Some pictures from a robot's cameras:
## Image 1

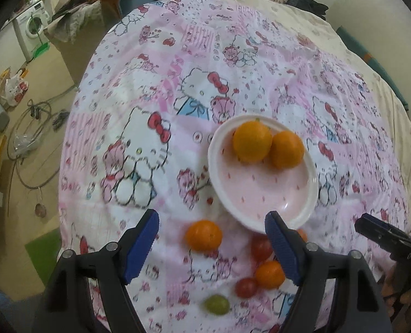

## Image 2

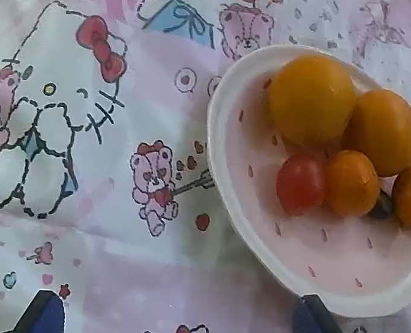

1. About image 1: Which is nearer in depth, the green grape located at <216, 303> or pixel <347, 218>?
green grape located at <216, 303>
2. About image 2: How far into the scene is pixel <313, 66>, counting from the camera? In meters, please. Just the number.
0.220
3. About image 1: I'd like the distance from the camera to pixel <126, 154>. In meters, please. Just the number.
0.199
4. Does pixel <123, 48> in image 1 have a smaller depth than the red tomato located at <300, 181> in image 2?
no
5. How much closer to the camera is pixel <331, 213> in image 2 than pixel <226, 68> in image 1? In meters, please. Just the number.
0.087
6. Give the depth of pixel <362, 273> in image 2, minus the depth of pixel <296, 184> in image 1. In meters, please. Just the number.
-0.041
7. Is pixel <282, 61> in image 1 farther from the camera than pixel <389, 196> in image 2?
yes
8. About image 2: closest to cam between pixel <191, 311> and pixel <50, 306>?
pixel <50, 306>
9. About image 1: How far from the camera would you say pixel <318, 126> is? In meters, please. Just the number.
0.319
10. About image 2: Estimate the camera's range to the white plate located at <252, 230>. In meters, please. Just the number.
0.191
